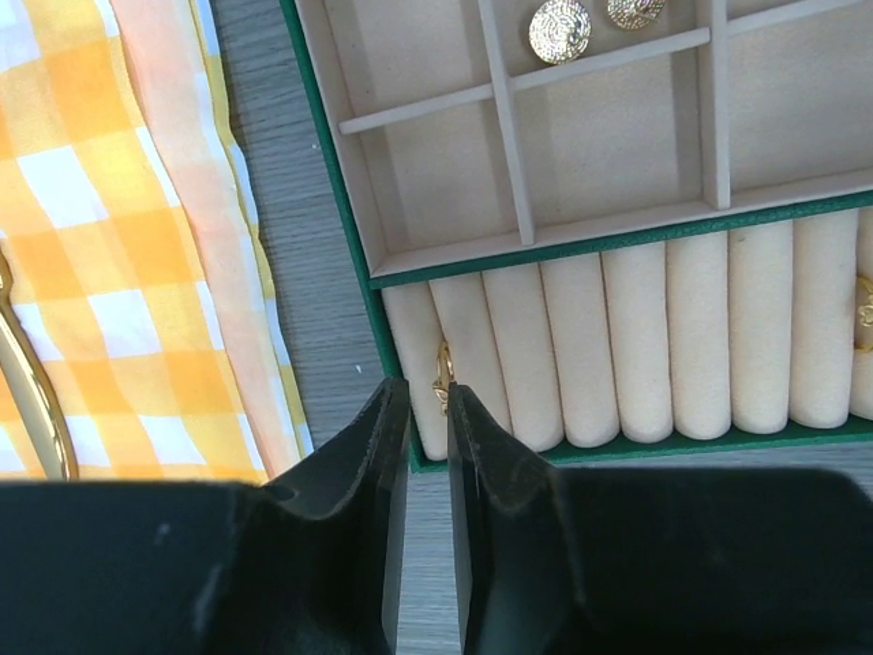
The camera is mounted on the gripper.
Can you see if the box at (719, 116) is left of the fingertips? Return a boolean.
False
